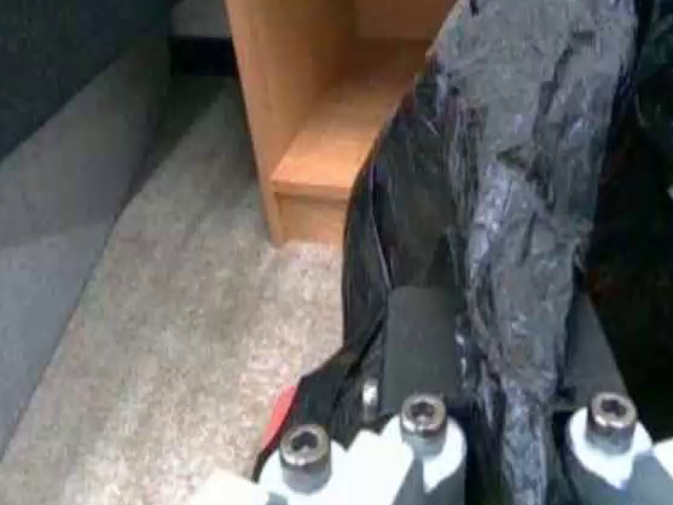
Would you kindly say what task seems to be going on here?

The gripper seems to be picking up or holding a black plastic bag.

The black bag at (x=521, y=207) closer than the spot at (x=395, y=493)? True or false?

false

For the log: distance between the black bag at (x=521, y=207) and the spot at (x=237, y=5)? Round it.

about 52 cm

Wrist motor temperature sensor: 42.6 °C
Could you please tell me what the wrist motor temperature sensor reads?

The wrist motor temperature sensor reads 42.6 °C.

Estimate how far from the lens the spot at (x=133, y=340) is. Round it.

about 63 cm

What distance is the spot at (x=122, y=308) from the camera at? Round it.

about 66 cm

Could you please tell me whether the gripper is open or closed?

Partly closed, around black plastic.

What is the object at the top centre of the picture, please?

It is a piece of light wooden furniture with an open compartment, like a shelf or cabinet.

